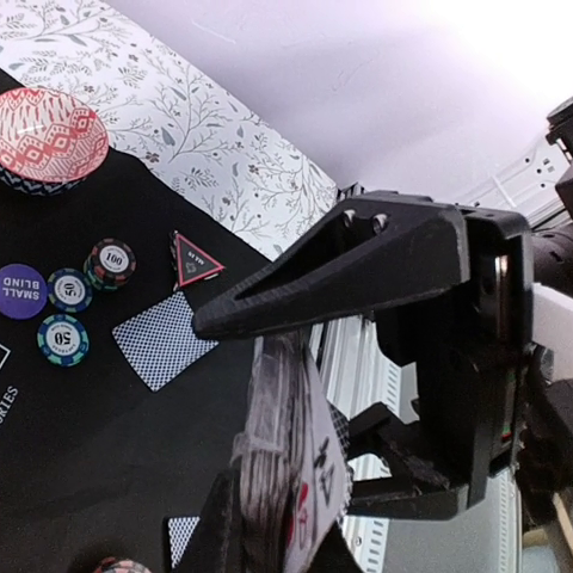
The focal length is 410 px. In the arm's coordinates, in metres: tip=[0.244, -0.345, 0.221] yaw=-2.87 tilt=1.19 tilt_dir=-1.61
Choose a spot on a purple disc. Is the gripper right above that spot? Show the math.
Purple disc: pixel (18, 287)
Where the gripper would land: (266, 487)
Offset right in the picture ≈ -0.082 m
Offset up in the picture ≈ 0.146 m
Picture right, in the arm's axes = (cos(yaw), sin(yaw)) = (cos(-2.87), sin(-2.87)) = (-0.963, -0.268)
Picture up, in the arm's axes = (-sin(yaw), cos(yaw)) = (0.268, -0.963)
Move = offset right · picture right + offset up · picture up = -0.082 · (-0.963, -0.268) + 0.146 · (0.268, -0.963) = (0.118, -0.119) m
Target = tip + move = (0.244, -0.345) + (0.118, -0.119) = (0.362, -0.464) m
Length of the move = √(0.118² + (-0.119)²) = 0.168 m
Lined up (within 0.02 m)? 0.168 ≥ 0.02, so no
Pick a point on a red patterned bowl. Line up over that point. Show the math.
Red patterned bowl: pixel (44, 137)
Where the gripper would land: (266, 487)
Offset right in the picture ≈ -0.122 m
Offset up in the picture ≈ 0.298 m
Picture right, in the arm's axes = (cos(yaw), sin(yaw)) = (cos(-2.87), sin(-2.87)) = (-0.963, -0.268)
Picture up, in the arm's axes = (-sin(yaw), cos(yaw)) = (0.268, -0.963)
Move = offset right · picture right + offset up · picture up = -0.122 · (-0.963, -0.268) + 0.298 · (0.268, -0.963) = (0.197, -0.254) m
Target = tip + move = (0.244, -0.345) + (0.197, -0.254) = (0.441, -0.599) m
Length of the move = √(0.197² + (-0.254)²) = 0.321 m
Lined up already (within 0.02 m)? 0.321 ≥ 0.02, so no
